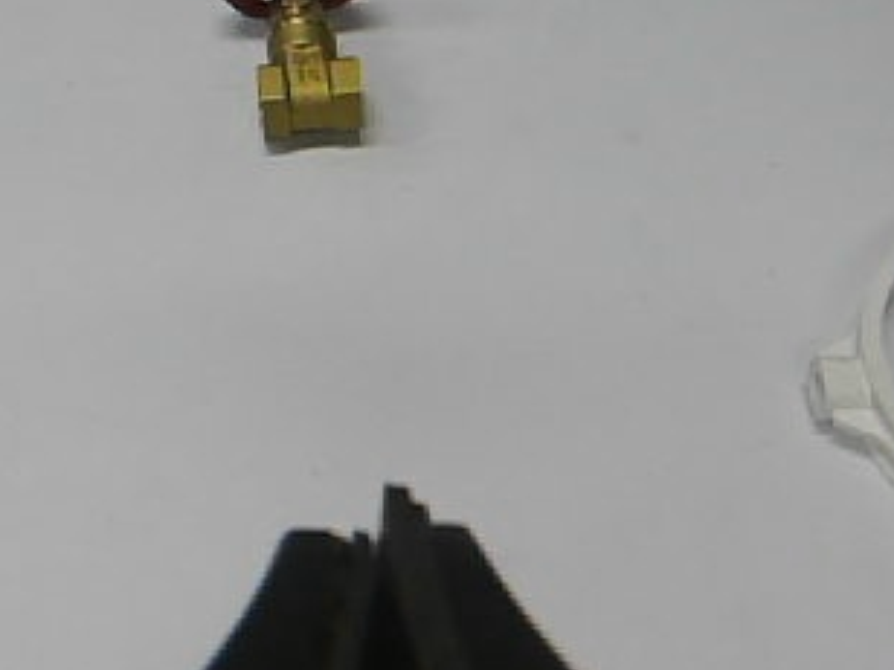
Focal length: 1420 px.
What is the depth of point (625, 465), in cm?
39.3
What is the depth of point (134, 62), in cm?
49.7
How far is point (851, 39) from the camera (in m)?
0.502
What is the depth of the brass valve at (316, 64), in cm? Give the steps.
Real span ~ 3.2 cm
Edges: (259, 69), (357, 61)
Apparent span = sqrt((357 - 259)**2 + (69 - 61)**2) = 98 px
Depth = focal length * real span / apparent span = 1420 * 3.2 / 98 = 46.4 cm
